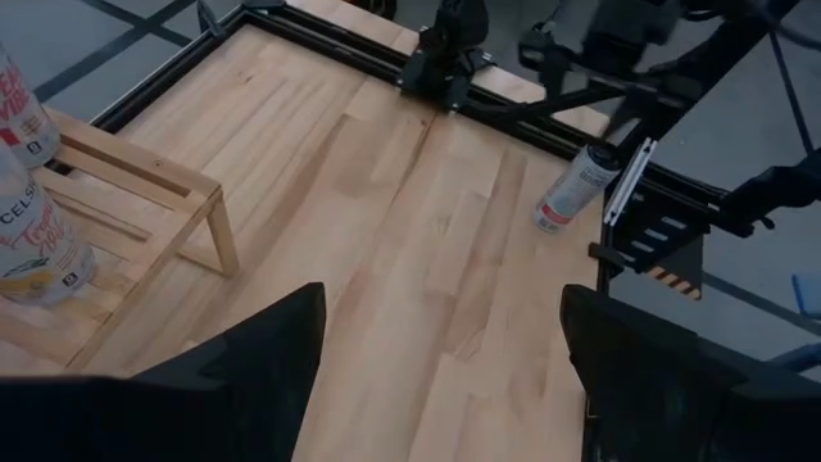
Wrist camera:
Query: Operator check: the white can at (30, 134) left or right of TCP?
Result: left
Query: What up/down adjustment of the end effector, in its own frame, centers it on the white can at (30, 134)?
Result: up 0.8 in
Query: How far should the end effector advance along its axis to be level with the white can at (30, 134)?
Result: about 9.0 in
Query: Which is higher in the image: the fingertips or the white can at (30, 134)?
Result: the white can at (30, 134)
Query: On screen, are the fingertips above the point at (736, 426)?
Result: yes
